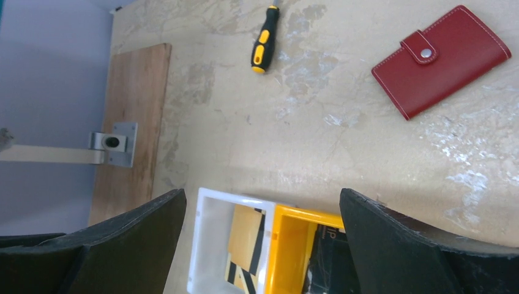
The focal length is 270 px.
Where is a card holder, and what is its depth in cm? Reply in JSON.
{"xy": [440, 61], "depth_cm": 27.0}
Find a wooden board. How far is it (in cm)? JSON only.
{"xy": [144, 98], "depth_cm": 57.3}
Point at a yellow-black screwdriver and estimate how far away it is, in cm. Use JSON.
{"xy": [264, 48], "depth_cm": 39.4}
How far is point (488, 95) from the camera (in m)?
0.263
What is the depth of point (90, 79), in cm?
67.6
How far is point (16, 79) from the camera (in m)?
0.563
